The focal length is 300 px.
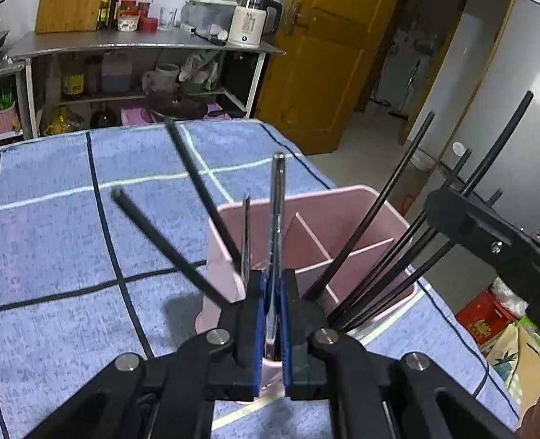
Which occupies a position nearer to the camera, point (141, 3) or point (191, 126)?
point (191, 126)

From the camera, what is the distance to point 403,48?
2.908 meters

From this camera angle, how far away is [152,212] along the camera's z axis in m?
0.339

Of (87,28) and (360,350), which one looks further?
(87,28)

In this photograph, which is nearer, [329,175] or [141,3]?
[141,3]

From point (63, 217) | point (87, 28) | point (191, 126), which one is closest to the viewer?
point (63, 217)

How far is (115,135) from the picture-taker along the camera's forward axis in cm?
41.5

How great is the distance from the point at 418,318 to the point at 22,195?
21.02 inches

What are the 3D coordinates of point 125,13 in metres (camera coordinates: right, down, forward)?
(-0.668, -0.934, 0.988)

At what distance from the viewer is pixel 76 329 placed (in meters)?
0.212

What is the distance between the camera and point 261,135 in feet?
1.771

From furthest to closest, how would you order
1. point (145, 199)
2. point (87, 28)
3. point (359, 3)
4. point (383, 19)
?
1. point (383, 19)
2. point (359, 3)
3. point (87, 28)
4. point (145, 199)

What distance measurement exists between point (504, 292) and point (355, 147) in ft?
5.700

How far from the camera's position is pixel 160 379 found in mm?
65

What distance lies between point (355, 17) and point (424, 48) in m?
2.497

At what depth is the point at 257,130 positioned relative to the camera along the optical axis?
0.552 m

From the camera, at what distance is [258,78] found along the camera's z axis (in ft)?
4.106

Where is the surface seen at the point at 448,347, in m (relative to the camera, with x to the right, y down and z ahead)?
(0.223, 0.165, 0.297)

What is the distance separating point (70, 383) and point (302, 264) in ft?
0.725

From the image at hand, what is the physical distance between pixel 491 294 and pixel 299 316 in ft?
4.256

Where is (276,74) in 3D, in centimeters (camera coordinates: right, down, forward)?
(3.5, -74.5, 139.3)

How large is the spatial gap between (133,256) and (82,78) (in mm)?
1253

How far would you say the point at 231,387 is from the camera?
70 mm
